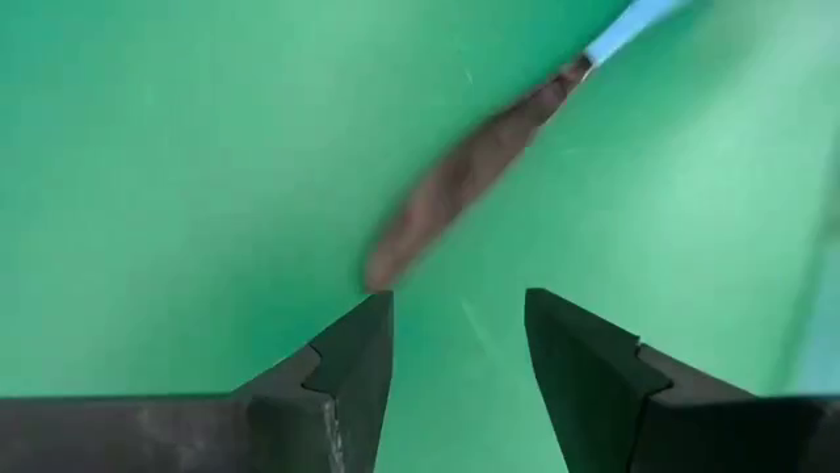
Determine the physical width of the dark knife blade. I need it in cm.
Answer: 2.0
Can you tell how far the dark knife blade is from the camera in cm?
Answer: 15.3
